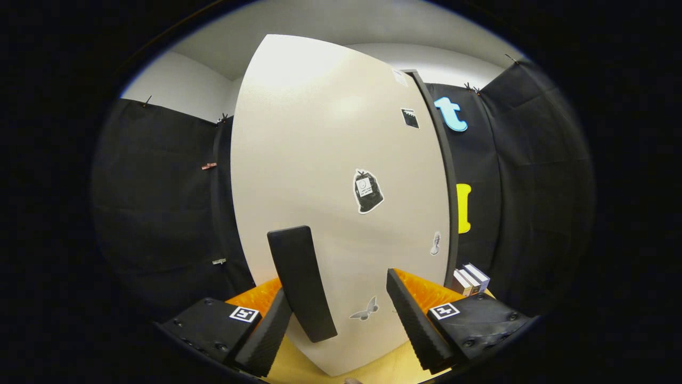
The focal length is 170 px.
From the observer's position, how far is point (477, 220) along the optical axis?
692 millimetres

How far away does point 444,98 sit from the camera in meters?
0.689

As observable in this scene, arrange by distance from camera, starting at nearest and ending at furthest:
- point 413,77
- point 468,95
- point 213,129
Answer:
point 413,77
point 468,95
point 213,129

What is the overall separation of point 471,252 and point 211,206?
1443mm

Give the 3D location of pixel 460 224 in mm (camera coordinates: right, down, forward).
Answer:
(554, 143, 710)

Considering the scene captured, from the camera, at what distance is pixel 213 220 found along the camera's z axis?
76.3 cm

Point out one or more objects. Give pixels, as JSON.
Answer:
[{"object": "shoe cabinet door", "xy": [325, 176]}]

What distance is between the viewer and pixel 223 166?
2.704 feet

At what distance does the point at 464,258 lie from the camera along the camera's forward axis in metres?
0.706

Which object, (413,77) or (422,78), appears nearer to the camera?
(413,77)

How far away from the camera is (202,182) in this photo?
29.13 inches

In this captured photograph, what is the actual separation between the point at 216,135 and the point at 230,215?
622mm

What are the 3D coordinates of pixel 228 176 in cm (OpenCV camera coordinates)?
(-66.5, -14.8, 82.1)

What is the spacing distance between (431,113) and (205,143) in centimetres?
118.4

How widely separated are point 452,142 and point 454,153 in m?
0.063

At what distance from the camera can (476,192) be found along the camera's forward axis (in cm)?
68.8

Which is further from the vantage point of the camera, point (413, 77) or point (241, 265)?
point (241, 265)

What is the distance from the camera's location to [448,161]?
272mm
